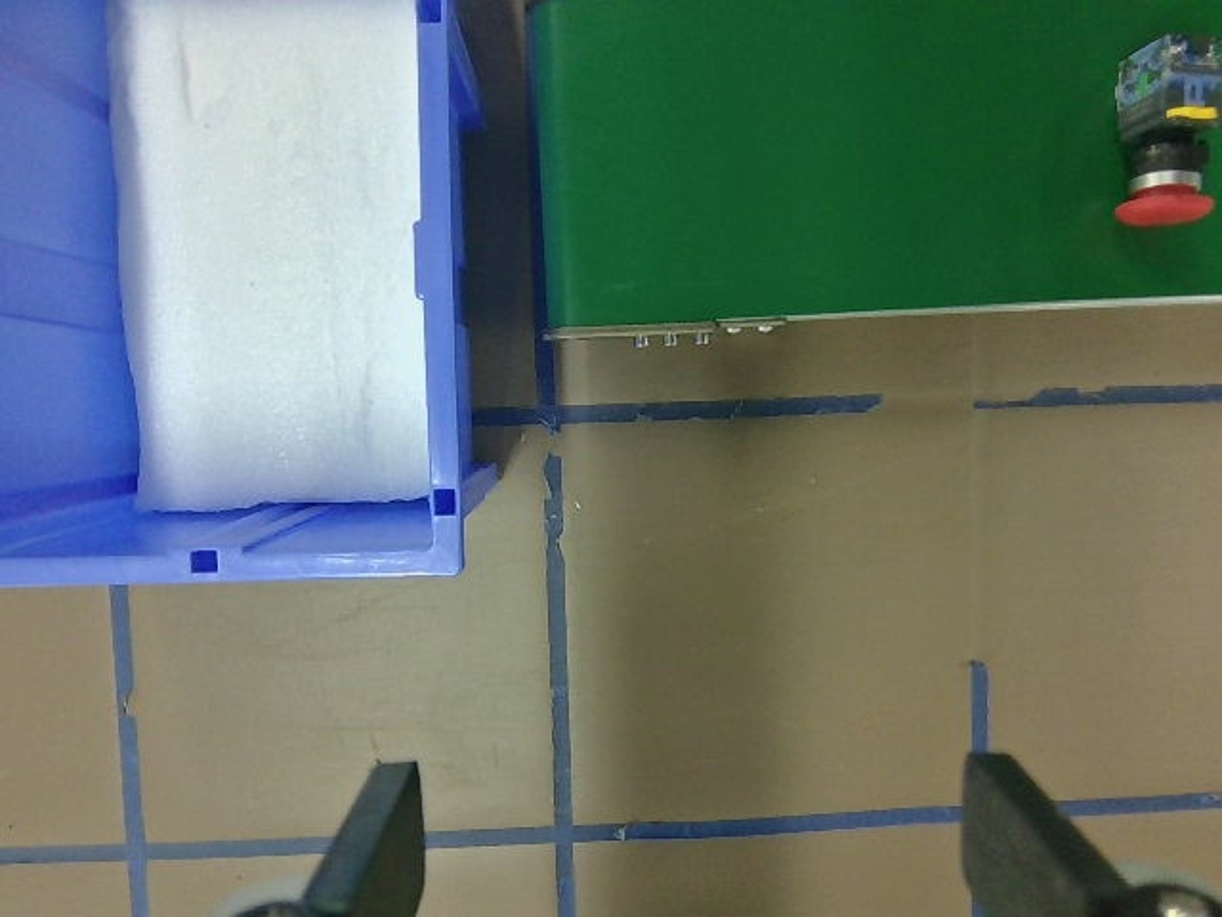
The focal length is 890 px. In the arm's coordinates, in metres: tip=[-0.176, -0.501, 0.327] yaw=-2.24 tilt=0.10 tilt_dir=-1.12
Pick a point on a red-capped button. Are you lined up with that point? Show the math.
Red-capped button: pixel (1169, 205)
Spot straight below the gripper: (618, 551)
Error right in the image ~ 0.245 m
Error up in the image ~ 0.162 m
Image right, in the arm's axes = (cos(yaw), sin(yaw)) = (cos(-2.24), sin(-2.24)) = (-0.620, -0.784)
Image up, in the arm's axes = (-sin(yaw), cos(yaw)) = (0.784, -0.620)
Move = error right * image right + error up * image up = 0.245 * (-0.620, -0.784) + 0.162 * (0.784, -0.620) = (-0.025, -0.293) m
Goal = tip + move = (-0.176, -0.501) + (-0.025, -0.293) = (-0.201, -0.794) m
Length of the move = sqrt((-0.025)**2 + (-0.293)**2) = 0.294 m
Lined up (within 0.02 m)? 0.294 >= 0.02, so no
